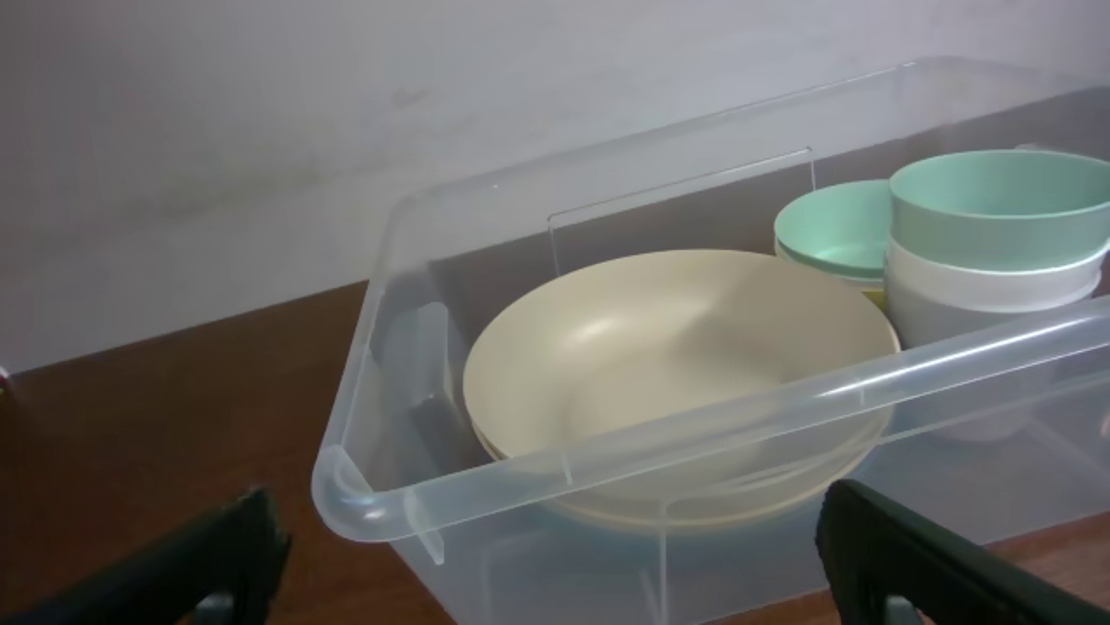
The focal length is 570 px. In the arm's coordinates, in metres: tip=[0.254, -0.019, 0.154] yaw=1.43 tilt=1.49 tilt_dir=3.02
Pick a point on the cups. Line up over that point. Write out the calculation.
Cups: pixel (998, 217)
Going straight down, the gripper lands: below the picture
Offset right in the picture ≈ 0.159 m
Offset up in the picture ≈ 0.131 m
Picture right, in the arm's axes = (cos(yaw), sin(yaw)) = (cos(1.43), sin(1.43)) = (0.140, 0.990)
Picture up, in the arm's axes = (-sin(yaw), cos(yaw)) = (-0.990, 0.140)
Move = offset right * picture right + offset up * picture up = 0.159 * (0.140, 0.990) + 0.131 * (-0.990, 0.140) = (-0.107, 0.176) m
New position = tip + move = (0.254, -0.019) + (-0.107, 0.176) = (0.147, 0.157) m
Distance to move = sqrt((-0.107)^2 + 0.176^2) = 0.206 m
Lined up already (within 0.02 m)? 0.206 >= 0.02, so no
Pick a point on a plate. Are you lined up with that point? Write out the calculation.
Plate: pixel (675, 356)
Going straight down, the gripper lands: below the picture
Offset right in the picture ≈ 0.044 m
Offset up in the picture ≈ 0.215 m
Picture right, in the arm's axes = (cos(yaw), sin(yaw)) = (cos(1.43), sin(1.43)) = (0.140, 0.990)
Picture up, in the arm's axes = (-sin(yaw), cos(yaw)) = (-0.990, 0.140)
Move = offset right * picture right + offset up * picture up = 0.044 * (0.140, 0.990) + 0.215 * (-0.990, 0.140) = (-0.207, 0.074) m
New position = tip + move = (0.254, -0.019) + (-0.207, 0.074) = (0.047, 0.055) m
Distance to move = sqrt((-0.207)^2 + 0.074^2) = 0.220 m
Lined up (within 0.02 m)? 0.220 >= 0.02, so no
